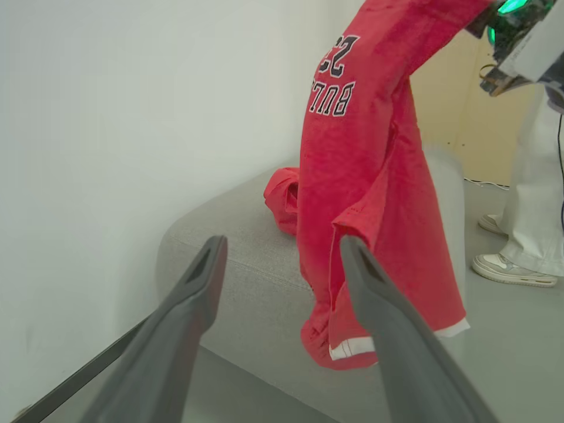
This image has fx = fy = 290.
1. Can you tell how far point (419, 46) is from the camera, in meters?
0.191m
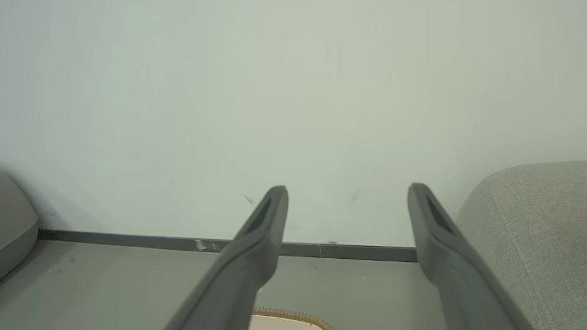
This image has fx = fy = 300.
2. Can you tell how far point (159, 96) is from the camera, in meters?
0.684m
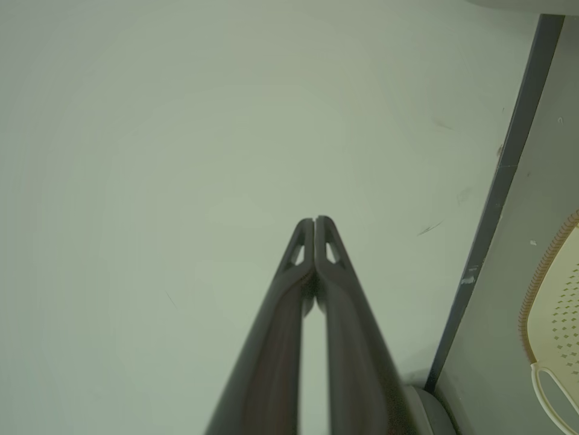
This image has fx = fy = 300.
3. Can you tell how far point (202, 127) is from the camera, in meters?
0.510m
